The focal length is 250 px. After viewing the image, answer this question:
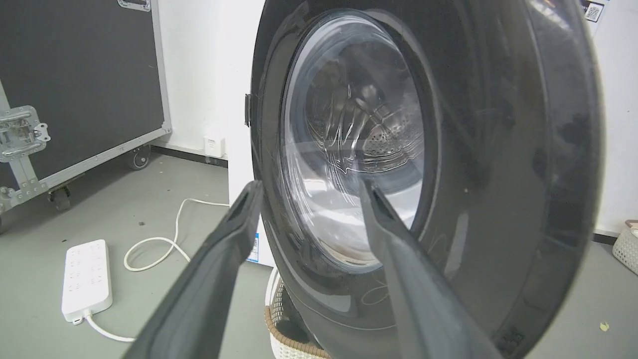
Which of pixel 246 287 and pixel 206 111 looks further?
pixel 206 111

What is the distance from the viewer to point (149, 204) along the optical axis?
0.918 m

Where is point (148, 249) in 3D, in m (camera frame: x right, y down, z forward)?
(-0.517, 0.230, 0.731)

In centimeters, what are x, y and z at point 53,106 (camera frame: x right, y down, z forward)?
(-78.2, -20.1, 67.6)

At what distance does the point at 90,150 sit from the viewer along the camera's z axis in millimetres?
828

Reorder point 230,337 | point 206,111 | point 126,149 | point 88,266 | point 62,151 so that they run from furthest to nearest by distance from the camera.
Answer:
point 206,111 → point 126,149 → point 62,151 → point 88,266 → point 230,337

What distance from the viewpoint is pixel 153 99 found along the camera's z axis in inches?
41.90

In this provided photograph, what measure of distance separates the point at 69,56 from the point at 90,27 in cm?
12.4

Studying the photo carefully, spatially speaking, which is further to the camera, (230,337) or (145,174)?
(145,174)

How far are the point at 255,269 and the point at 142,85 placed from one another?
2.926ft

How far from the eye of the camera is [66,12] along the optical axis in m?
0.651

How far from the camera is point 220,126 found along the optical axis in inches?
45.50

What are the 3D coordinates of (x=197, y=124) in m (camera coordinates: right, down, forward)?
(-0.585, -0.242, 1.182)

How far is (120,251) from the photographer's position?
709mm

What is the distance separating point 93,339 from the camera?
496 mm

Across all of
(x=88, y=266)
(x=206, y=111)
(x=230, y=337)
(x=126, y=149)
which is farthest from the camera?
(x=206, y=111)

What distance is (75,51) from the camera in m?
0.704

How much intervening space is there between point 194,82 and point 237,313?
3.206 ft

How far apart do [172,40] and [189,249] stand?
886 mm

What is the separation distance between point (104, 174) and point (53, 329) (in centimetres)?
76.2

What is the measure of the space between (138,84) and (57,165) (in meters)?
0.429

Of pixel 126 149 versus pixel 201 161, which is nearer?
pixel 126 149

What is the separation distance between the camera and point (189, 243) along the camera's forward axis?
76.9cm
